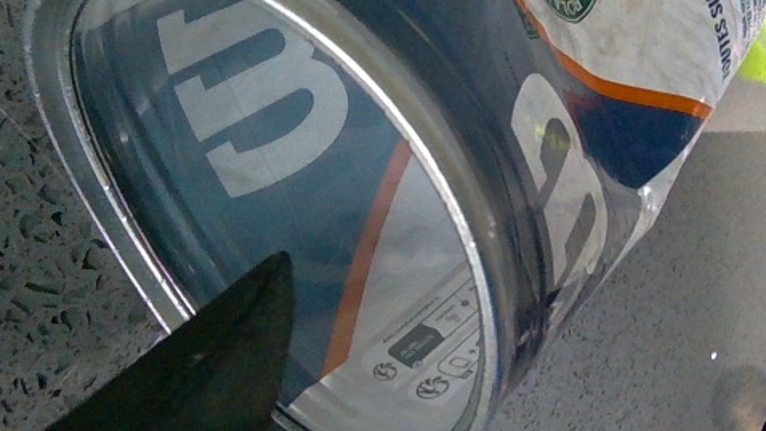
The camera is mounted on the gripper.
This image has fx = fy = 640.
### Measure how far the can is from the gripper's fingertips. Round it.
4 cm

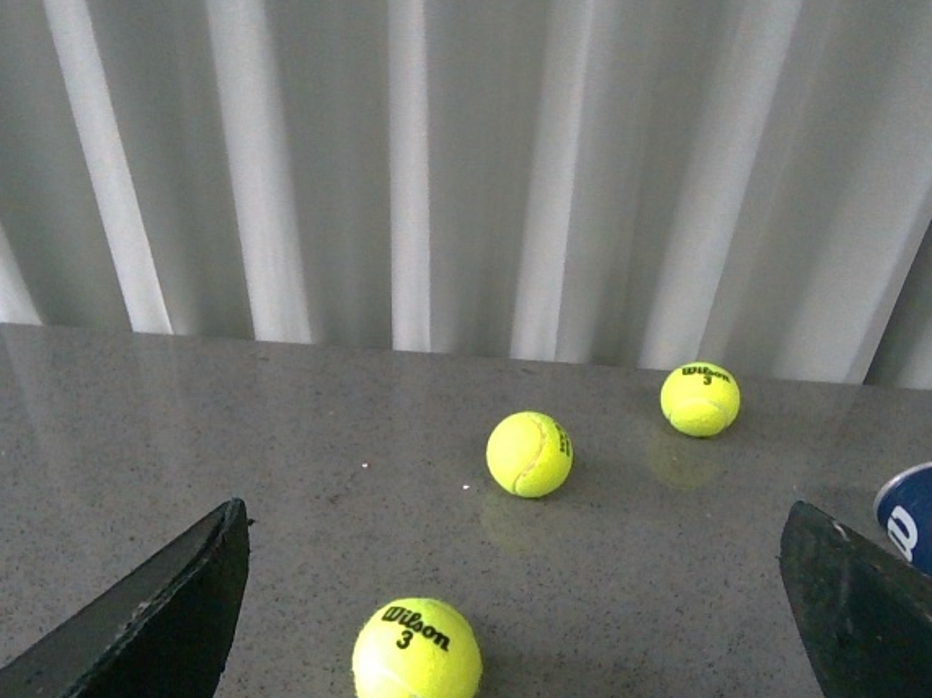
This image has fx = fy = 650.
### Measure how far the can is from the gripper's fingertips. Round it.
45 cm

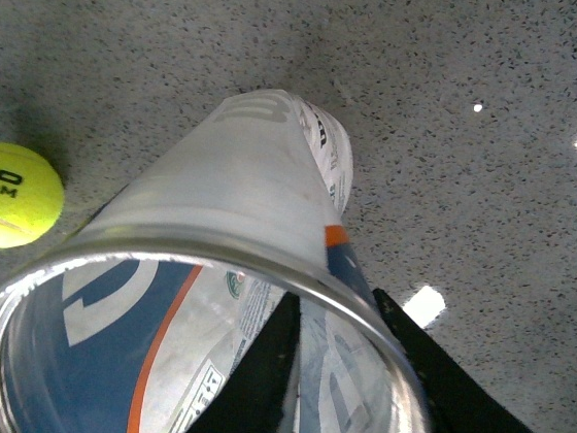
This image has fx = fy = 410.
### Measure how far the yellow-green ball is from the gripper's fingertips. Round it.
22 cm

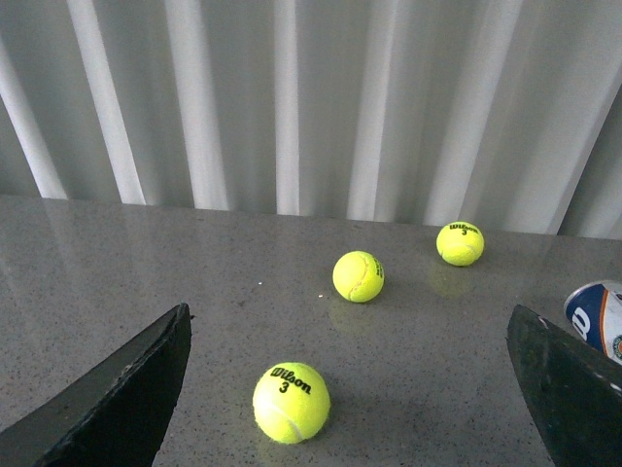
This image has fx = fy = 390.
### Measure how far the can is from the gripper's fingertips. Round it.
43 cm

